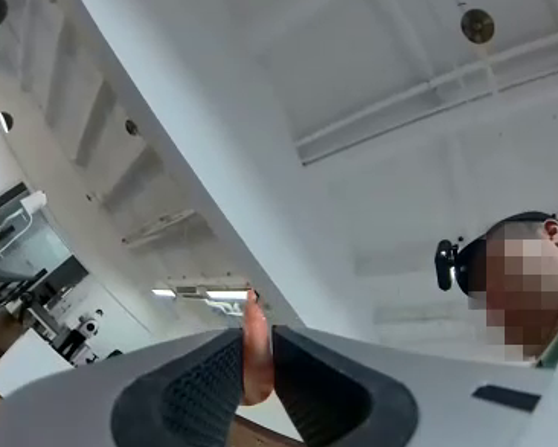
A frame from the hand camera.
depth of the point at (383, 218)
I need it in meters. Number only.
2.415
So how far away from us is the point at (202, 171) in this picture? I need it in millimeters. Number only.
1309
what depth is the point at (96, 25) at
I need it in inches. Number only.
32.7
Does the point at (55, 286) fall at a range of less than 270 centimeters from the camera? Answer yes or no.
no
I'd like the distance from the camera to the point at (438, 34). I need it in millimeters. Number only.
1350
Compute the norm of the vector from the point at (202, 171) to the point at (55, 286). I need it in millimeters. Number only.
7336
